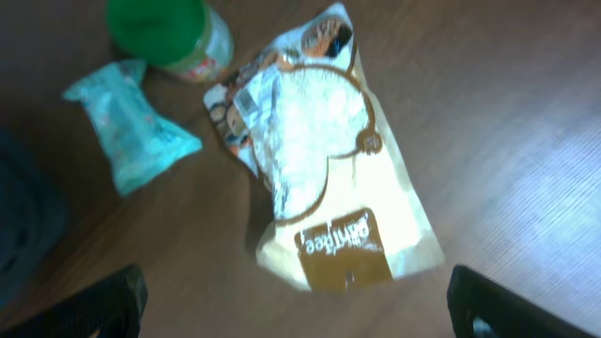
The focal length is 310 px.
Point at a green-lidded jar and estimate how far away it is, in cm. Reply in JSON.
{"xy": [172, 32], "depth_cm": 21.5}
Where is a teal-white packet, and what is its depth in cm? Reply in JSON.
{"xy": [145, 144], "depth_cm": 26.7}
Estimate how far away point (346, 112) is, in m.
0.256
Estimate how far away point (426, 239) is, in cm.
25.4
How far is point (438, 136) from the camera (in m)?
0.259
